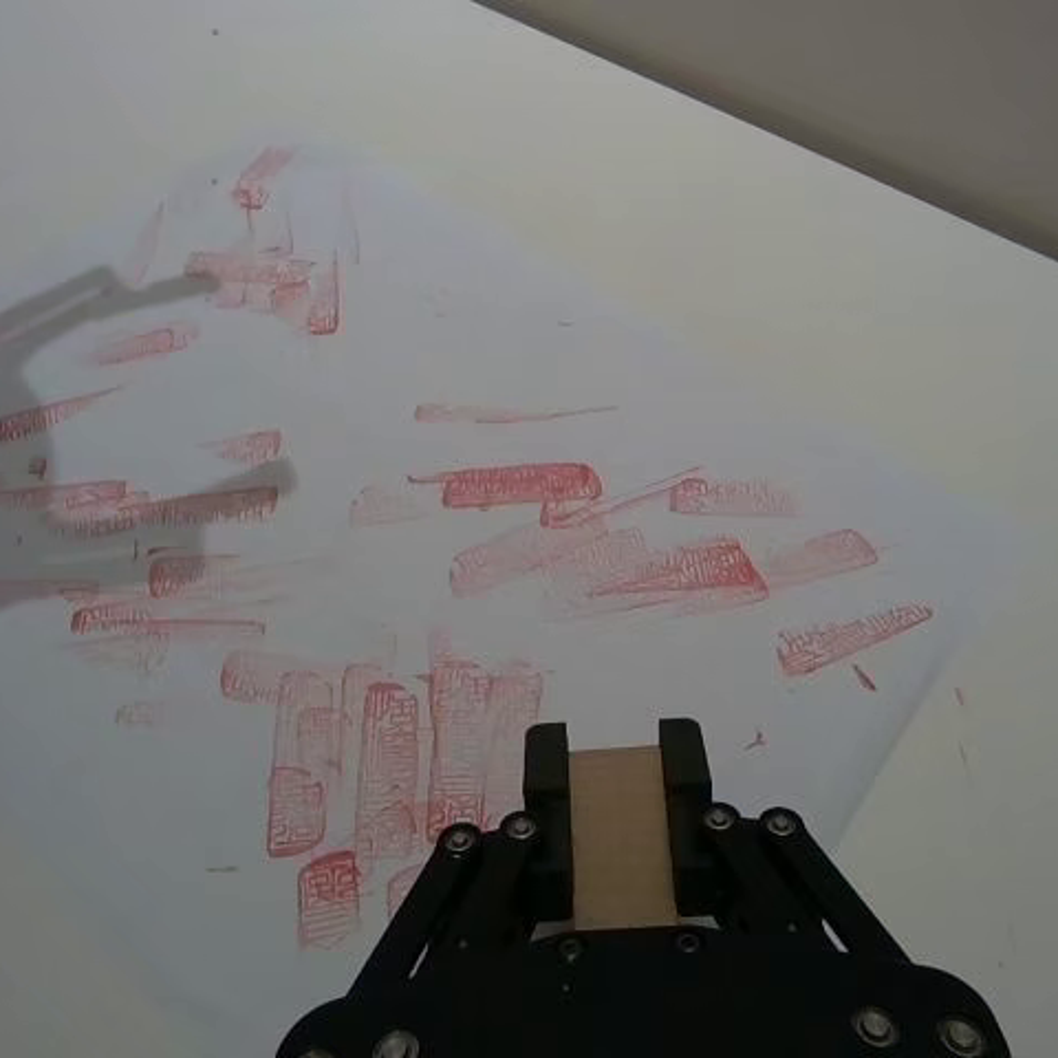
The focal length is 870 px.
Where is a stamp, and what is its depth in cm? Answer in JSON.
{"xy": [618, 834], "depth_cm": 15.1}
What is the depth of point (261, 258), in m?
0.269
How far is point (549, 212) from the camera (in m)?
0.275
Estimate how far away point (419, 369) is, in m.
0.245
